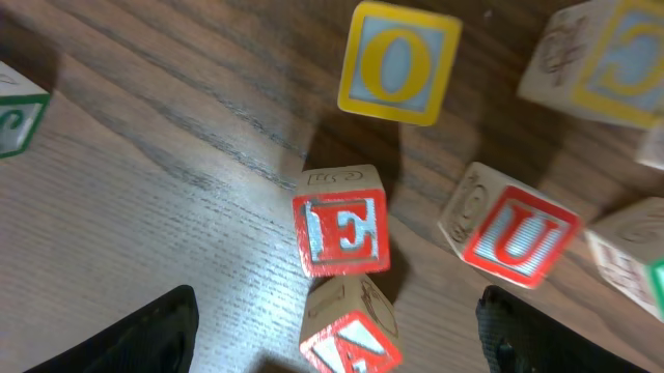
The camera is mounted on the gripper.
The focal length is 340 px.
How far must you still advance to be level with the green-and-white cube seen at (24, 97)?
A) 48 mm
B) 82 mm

A

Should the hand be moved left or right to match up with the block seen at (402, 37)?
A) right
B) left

A

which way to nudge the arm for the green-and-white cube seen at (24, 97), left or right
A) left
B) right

A

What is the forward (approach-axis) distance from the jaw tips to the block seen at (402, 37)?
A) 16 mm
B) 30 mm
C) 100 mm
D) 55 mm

B

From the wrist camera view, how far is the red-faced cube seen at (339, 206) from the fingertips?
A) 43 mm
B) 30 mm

B

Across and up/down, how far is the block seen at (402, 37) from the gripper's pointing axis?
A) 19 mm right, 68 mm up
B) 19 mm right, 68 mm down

A

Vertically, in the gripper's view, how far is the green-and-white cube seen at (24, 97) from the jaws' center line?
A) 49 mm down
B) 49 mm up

B

